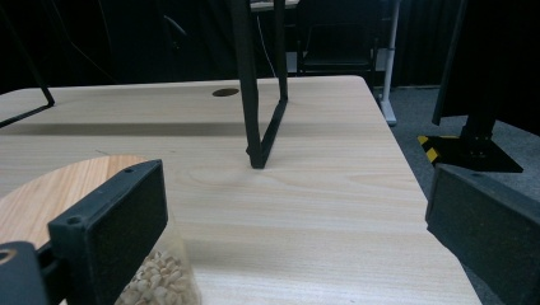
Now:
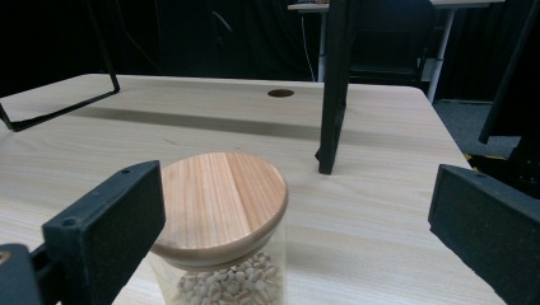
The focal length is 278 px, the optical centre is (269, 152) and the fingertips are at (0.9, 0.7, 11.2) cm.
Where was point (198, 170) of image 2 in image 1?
[70, 178]
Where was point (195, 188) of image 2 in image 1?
[58, 198]
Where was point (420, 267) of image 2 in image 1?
[340, 251]
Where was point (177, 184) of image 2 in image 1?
[40, 196]
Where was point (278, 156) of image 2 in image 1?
[213, 156]
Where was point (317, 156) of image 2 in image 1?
[248, 152]
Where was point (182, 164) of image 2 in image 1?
[56, 173]
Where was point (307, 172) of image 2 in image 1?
[240, 168]
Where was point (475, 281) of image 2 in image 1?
[391, 257]
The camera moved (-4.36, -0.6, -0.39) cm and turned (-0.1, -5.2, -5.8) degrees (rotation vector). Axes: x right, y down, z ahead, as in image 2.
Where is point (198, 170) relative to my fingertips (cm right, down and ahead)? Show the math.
Match in image 1: (70, 178)
Lens distortion: small
Without the rotation = (70, 178) rotated by (0.1, 5.2, 5.8) degrees = (104, 158)
Shift in x = 104 - 198 = -94 px
Pixels from centre = 104 - 269 = -165 px
Depth = (focal length * move right - pixels from centre * move ahead) / shift = (278 * (-4.36) - (-165) * (-0.39)) / (-94) = (-1212.08 - 64.35) / (-94) = -1276.43 / (-94) = 13.6 cm
Right of the camera = (x - centre x) * depth / focal length = (198 - 269) * 13.6 / 278 = -3.5 cm
Down from the camera = (y - centre y) * depth / focal length = (170 - 152) * 13.6 / 278 = 0.9 cm
From the fingertips = (right, down, depth) - fingertips = (-3.5, 0.9, 13.6) - (0.9, 0.7, 11.2) = (-4.4, 0.2, 2.4) cm
Would the fingertips close on that exact spot? no
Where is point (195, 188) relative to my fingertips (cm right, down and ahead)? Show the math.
Match in image 1: (58, 198)
Lens distortion: small
Without the rotation = (58, 198) rotated by (0.1, 5.2, 5.8) degrees = (92, 176)
Shift in x = 92 - 195 = -103 px
Pixels from centre = 92 - 269 = -177 px
Depth = (focal length * move right - pixels from centre * move ahead) / shift = (278 * (-4.36) - (-177) * (-0.39)) / (-103) = (-1212.08 - 69.03) / (-103) = -1281.11 / (-103) = 12.4 cm
Right of the camera = (x - centre x) * depth / focal length = (195 - 269) * 12.4 / 278 = -3.3 cm
Down from the camera = (y - centre y) * depth / focal length = (188 - 152) * 12.4 / 278 = 1.6 cm
From the fingertips = (right, down, depth) - fingertips = (-3.3, 1.6, 12.4) - (0.9, 0.7, 11.2) = (-4.2, 0.9, 1.2) cm
Would the fingertips close on that exact spot? maybe
